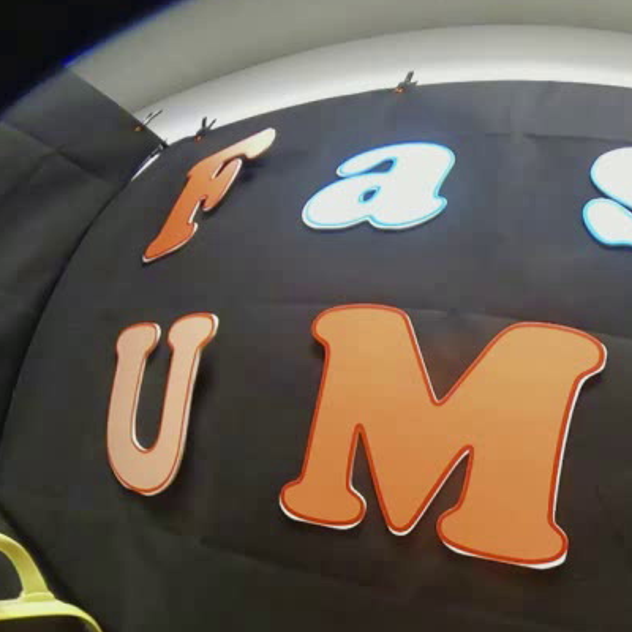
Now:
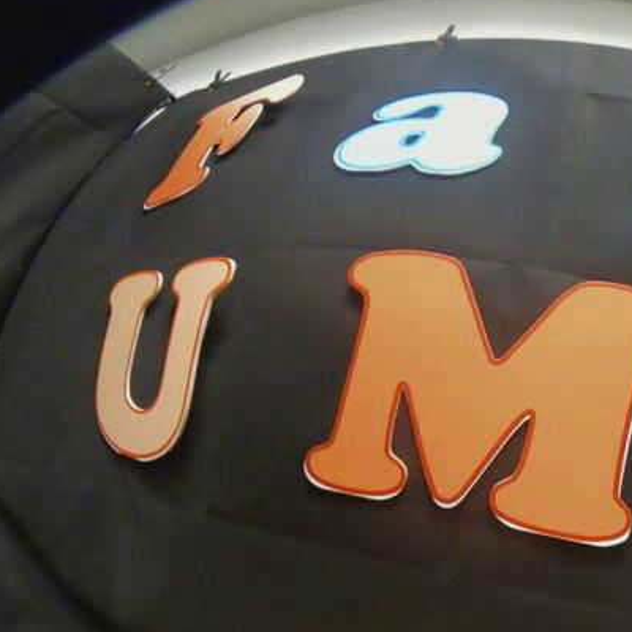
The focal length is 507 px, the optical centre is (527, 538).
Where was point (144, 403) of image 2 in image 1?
[147, 444]
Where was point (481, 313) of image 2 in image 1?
[424, 358]
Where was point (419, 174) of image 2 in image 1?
[374, 229]
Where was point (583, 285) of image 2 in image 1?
[515, 326]
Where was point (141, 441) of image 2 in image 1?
[144, 477]
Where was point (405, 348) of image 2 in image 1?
[360, 393]
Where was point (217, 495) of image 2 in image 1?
[208, 526]
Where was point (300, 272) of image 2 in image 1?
[273, 325]
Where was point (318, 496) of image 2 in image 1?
[292, 527]
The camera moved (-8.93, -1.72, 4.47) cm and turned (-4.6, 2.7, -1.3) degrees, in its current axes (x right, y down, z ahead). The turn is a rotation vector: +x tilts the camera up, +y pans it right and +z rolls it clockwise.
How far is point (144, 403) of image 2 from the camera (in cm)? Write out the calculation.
In image 1: (147, 444)
Lens distortion: too large to triangulate
Estimated depth ≈ 49.3 cm
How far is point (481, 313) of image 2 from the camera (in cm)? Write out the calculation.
In image 1: (424, 358)
Lens distortion: too large to triangulate
Estimated depth ≈ 47.6 cm
